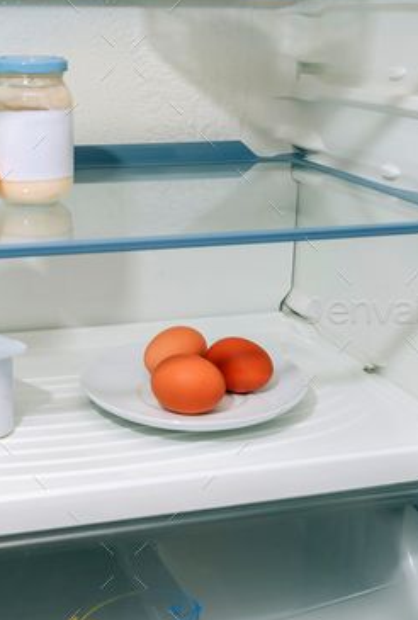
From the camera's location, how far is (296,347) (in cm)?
156

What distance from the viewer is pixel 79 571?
1.20 m

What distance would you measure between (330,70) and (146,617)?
785mm

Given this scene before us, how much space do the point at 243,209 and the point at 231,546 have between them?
43 centimetres

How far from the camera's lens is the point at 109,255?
159 centimetres

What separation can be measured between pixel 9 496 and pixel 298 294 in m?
0.71

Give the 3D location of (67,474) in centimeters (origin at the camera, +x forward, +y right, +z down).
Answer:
(114, -15, 17)

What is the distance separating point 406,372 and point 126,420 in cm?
37

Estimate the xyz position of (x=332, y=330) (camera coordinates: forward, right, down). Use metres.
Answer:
(1.59, 0.17, 0.03)

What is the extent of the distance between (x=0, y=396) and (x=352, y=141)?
2.00 feet

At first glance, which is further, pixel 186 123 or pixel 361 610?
pixel 186 123

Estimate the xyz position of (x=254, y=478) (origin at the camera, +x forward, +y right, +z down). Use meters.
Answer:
(1.18, 0.05, 0.18)

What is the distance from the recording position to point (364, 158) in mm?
1489

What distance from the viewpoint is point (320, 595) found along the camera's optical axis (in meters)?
1.31

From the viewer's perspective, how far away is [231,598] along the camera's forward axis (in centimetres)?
127

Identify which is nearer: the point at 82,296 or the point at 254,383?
the point at 254,383

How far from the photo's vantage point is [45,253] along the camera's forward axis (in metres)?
1.07

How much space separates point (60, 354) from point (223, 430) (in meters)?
0.34

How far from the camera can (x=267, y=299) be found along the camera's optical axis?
5.54 ft

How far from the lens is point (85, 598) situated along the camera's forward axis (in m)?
1.21
